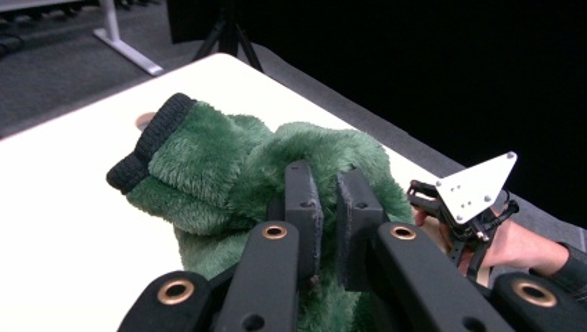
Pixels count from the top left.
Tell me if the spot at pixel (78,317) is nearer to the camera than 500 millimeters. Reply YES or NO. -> YES
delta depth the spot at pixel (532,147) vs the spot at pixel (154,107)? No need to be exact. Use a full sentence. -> Along the optical axis, the spot at pixel (532,147) lies beyond the spot at pixel (154,107) by 672 millimeters.
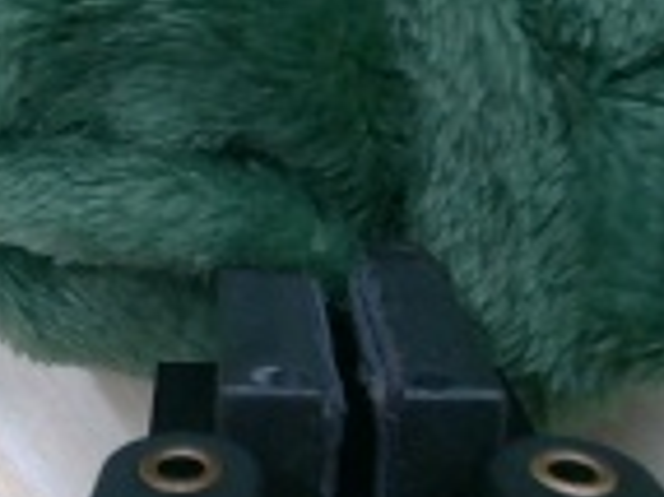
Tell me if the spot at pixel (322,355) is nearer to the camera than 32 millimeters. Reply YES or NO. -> NO
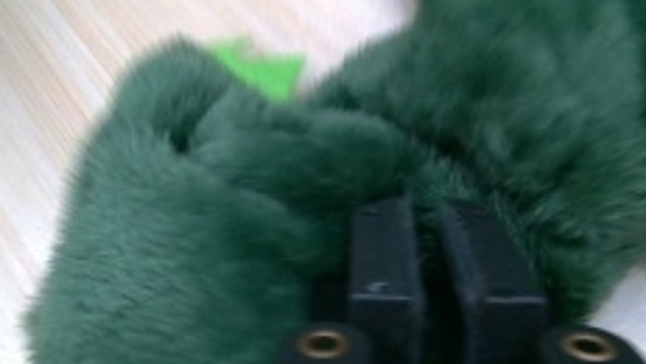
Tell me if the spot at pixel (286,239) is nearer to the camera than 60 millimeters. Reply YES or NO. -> NO
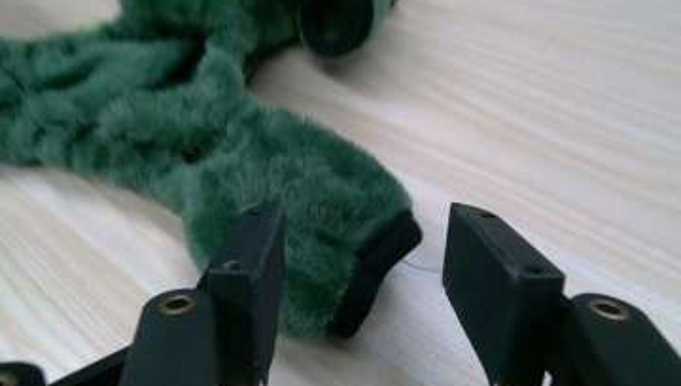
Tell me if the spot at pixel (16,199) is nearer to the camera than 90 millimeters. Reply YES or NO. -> NO
